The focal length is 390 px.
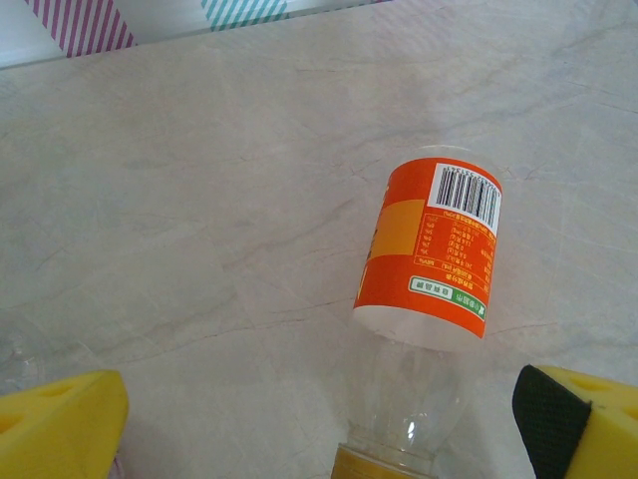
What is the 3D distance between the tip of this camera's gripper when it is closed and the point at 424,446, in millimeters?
85

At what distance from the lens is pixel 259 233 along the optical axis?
25.8cm

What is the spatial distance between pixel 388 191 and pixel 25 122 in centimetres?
38.1

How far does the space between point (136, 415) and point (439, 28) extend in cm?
37.5

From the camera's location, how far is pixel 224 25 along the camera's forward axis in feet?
1.38

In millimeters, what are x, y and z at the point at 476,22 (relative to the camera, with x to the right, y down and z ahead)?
(142, -192, 341)

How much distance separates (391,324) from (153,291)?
154 mm

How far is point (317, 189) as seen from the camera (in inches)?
10.62

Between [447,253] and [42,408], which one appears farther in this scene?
[447,253]

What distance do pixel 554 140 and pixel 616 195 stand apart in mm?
53

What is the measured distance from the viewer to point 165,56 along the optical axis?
40.1 cm

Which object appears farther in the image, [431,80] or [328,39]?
[328,39]

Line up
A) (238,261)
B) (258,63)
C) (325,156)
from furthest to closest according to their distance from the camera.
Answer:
(258,63), (325,156), (238,261)

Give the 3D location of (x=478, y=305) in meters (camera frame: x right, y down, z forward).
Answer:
(0.066, 0.026, 0.158)

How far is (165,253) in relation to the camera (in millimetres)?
263

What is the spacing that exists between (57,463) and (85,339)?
19.3 cm

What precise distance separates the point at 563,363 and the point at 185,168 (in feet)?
0.90

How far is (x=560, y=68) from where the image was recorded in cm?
29.1

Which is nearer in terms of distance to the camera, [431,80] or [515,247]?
[515,247]

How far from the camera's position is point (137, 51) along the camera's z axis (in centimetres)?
41.7

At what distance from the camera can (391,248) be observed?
0.561 ft

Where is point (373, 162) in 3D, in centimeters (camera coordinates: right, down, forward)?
(4.1, -5.5, 27.4)

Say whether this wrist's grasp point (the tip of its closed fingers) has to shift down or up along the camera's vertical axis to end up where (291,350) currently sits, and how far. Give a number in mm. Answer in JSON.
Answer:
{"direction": "down", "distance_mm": 24}

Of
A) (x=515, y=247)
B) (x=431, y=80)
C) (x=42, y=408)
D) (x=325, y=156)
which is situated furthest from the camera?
(x=431, y=80)

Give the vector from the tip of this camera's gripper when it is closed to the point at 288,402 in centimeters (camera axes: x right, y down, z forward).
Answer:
(-1.4, 4.7, 10.5)

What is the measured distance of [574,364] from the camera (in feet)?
0.60

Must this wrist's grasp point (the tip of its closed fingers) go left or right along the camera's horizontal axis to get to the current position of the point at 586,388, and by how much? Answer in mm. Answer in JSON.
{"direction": "right", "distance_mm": 52}
